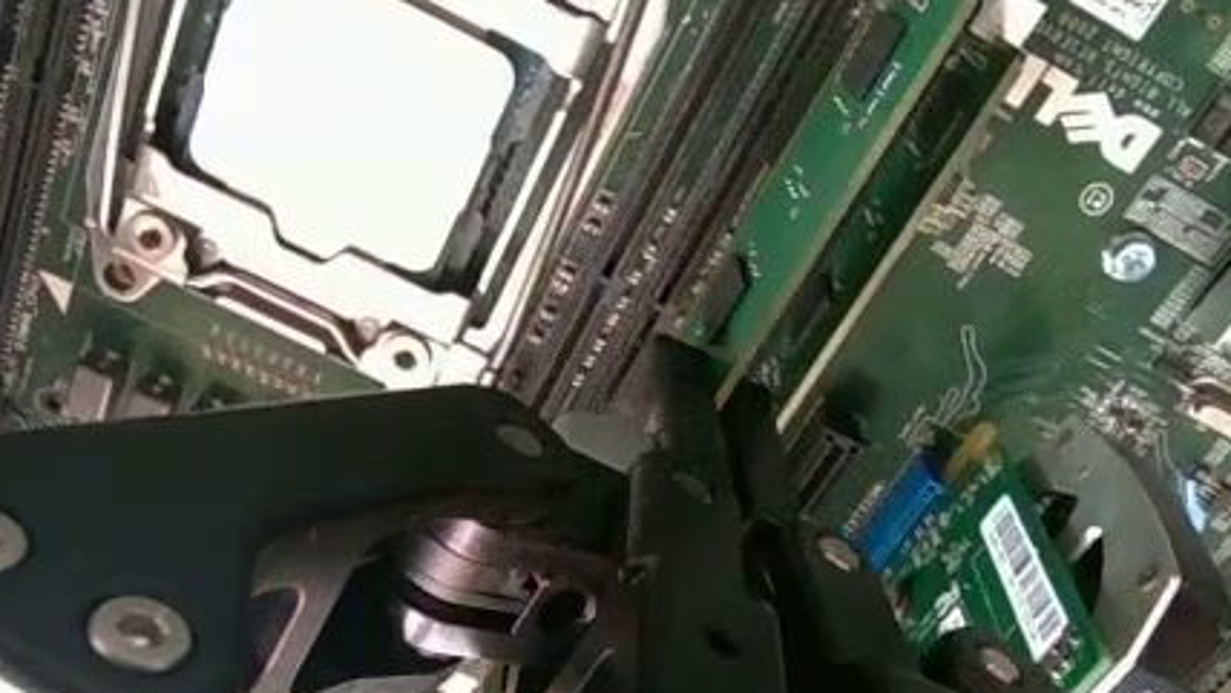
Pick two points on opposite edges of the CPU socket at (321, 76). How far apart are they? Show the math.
True size: about 7.7 cm
Edges: (123, 30), (607, 144)
Apparent size = sqrt((607 - 123)^2 + (144 - 30)^2) = 497 px
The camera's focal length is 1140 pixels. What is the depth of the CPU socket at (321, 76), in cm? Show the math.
Distance from the camera = focal length * true size / apparent size = 1140 * 7.7 / 497 = 17.7 cm
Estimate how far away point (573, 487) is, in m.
0.125
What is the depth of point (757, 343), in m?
0.165
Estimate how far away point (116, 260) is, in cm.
19.5
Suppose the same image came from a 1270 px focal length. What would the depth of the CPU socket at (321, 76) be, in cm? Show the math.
Distance from the camera = focal length * true size / apparent size = 1270 * 7.7 / 497 = 19.7 cm
